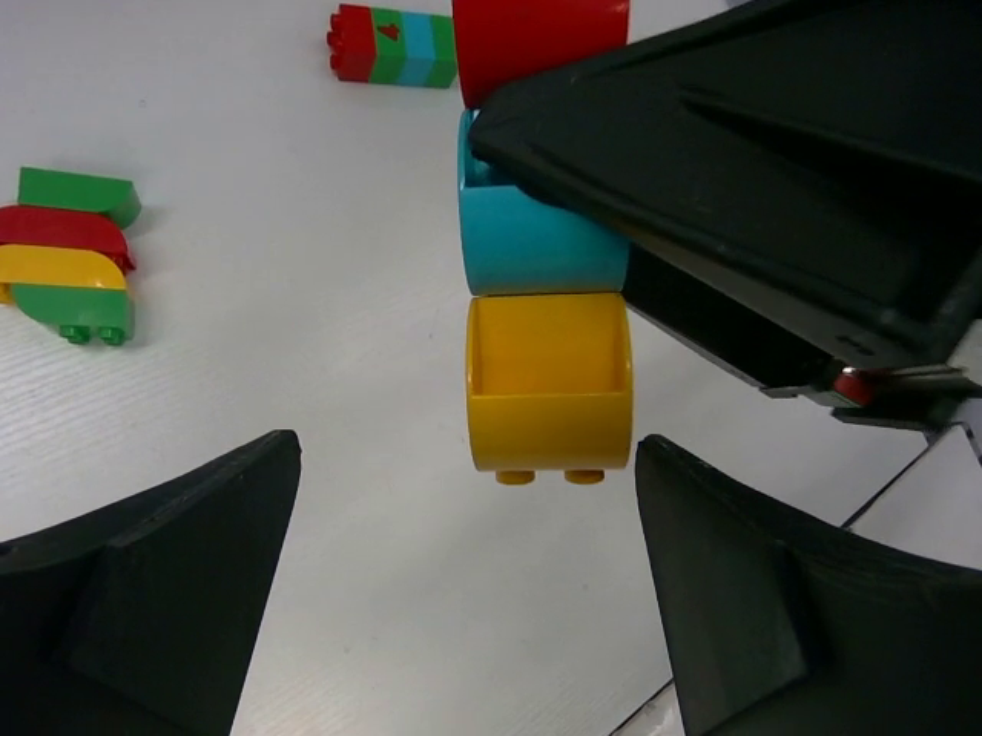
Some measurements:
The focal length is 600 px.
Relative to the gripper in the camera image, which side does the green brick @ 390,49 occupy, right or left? Left.
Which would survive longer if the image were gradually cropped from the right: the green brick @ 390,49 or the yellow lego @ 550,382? The green brick.
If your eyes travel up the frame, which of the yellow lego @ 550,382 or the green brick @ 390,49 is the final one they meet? The green brick.
